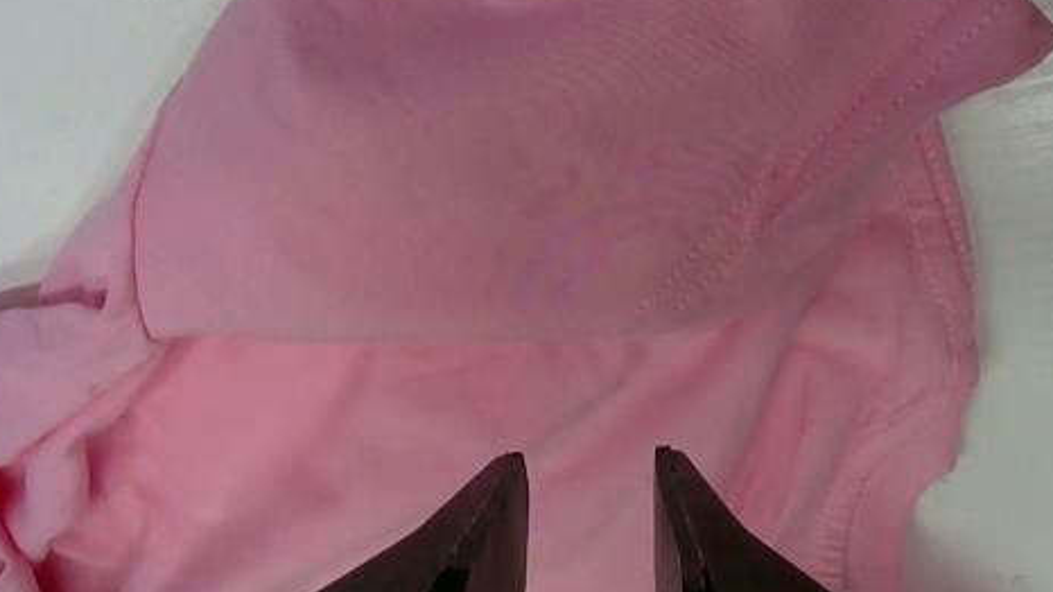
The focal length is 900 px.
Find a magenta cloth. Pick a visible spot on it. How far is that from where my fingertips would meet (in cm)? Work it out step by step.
Where the fingertips would meet: pixel (590, 467), depth ≈ 14.9 cm
Magenta cloth: pixel (550, 159), depth ≈ 17.2 cm
Forward = object depth - fingertip depth = 17.2 - 14.9 = 2.3 cm
Right of the fingertips ≈ -0.8 cm
Down from the fingertips ≈ -5.6 cm
Distance = √(forward² + right² + down²) = √(2.3² + (-0.8)² + (-5.6)²) = 6.1 cm
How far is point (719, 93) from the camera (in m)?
0.164
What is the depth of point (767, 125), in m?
0.166
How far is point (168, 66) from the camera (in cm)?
21.4
